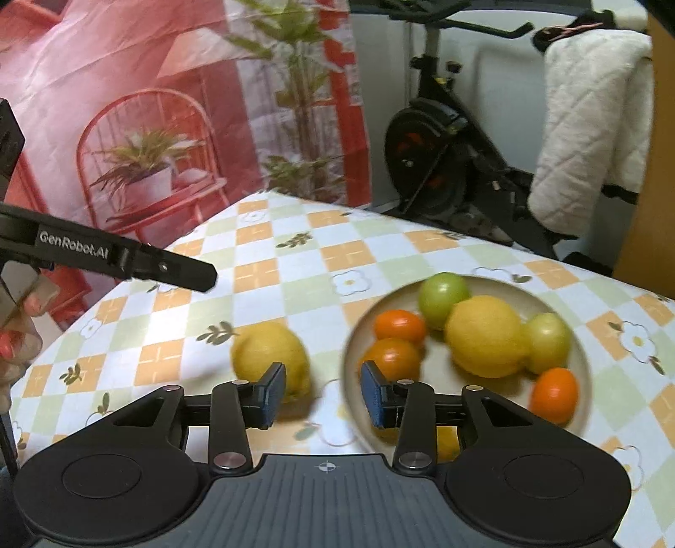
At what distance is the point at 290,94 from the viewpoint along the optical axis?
0.80m

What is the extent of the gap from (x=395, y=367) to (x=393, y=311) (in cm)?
6.1

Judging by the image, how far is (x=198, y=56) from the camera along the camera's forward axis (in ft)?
2.02

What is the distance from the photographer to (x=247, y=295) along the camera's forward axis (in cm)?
34.2

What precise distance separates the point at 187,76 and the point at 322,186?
0.57m

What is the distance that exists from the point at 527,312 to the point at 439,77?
1.03 m

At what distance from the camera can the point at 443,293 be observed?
23.4cm

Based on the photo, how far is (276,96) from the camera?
788 mm

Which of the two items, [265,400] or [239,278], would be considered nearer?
[265,400]

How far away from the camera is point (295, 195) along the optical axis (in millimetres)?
999

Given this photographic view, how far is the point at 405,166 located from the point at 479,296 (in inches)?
45.77

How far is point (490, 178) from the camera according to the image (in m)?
0.69

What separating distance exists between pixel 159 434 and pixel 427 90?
4.006 ft

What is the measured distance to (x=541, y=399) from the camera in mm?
163

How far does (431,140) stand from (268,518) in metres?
1.21

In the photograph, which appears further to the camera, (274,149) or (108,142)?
(274,149)

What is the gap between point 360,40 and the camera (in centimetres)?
103.1

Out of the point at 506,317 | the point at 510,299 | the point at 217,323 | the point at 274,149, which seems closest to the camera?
the point at 506,317

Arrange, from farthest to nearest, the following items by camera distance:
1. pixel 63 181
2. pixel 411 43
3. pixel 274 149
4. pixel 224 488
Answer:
pixel 411 43
pixel 274 149
pixel 63 181
pixel 224 488

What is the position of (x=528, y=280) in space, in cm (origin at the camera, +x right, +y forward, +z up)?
(22.3, 29.0, 1.5)

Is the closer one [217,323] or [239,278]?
[217,323]

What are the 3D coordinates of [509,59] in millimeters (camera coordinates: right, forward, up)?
(691, 767, 875)

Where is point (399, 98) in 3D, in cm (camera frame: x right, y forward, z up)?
(35.8, 125.7, 93.6)
